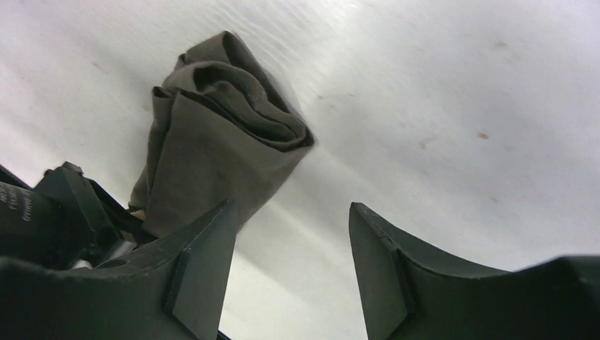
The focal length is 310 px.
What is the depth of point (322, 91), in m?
0.178
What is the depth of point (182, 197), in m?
0.222
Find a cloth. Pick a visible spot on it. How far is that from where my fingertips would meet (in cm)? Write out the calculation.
Where the fingertips would meet: pixel (291, 207), depth ≈ 14.9 cm
Cloth: pixel (230, 142), depth ≈ 19.5 cm
Forward = object depth - fingertip depth = 19.5 - 14.9 = 4.6 cm
Right of the fingertips ≈ -4.0 cm
Down from the fingertips ≈ -3.6 cm
Total distance = sqrt(forward^2 + right^2 + down^2) = sqrt(4.6^2 + (-4.0)^2 + (-3.6)^2) = 7.1 cm
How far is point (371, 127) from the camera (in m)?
0.180
